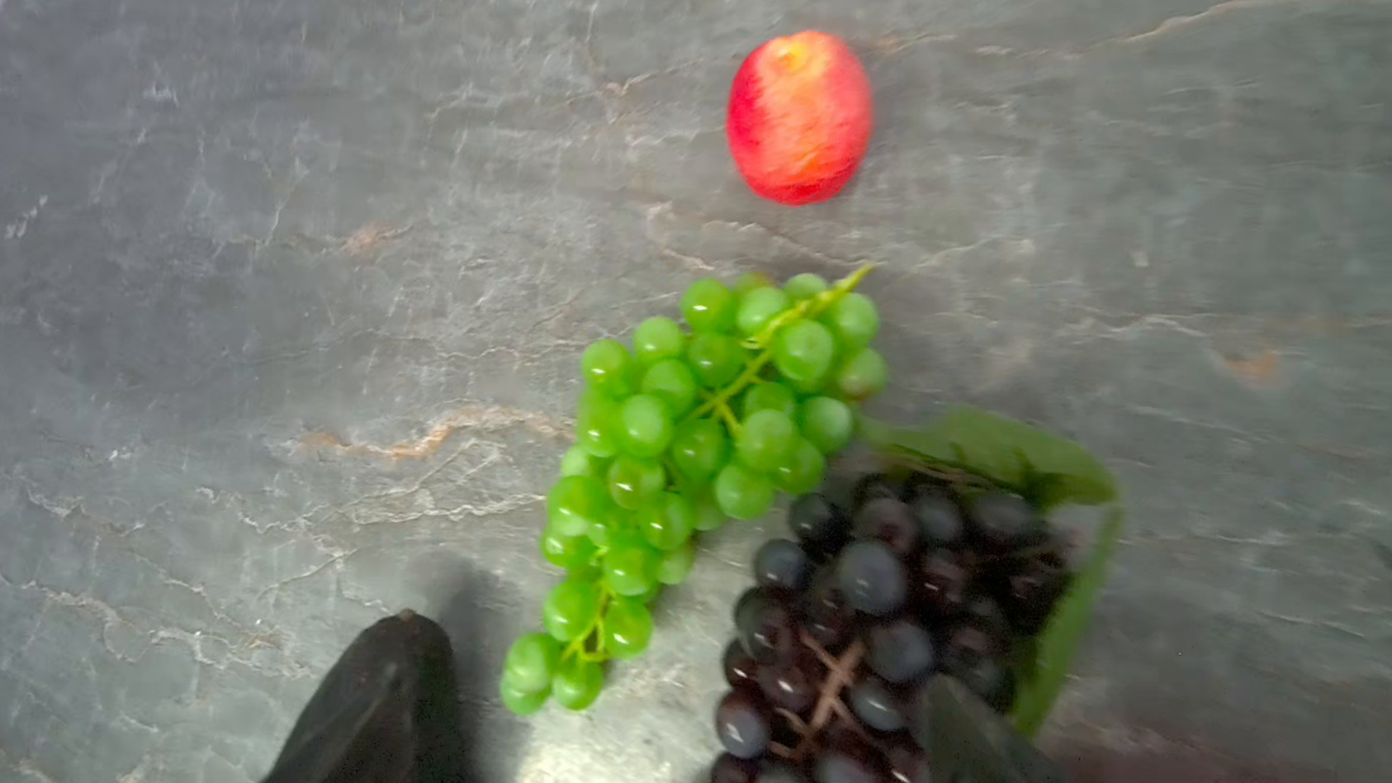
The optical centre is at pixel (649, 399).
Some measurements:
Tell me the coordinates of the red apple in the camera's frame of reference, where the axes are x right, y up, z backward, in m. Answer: (0.050, 0.101, -0.198)
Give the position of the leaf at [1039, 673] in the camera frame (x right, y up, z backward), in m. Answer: (0.100, -0.069, -0.147)
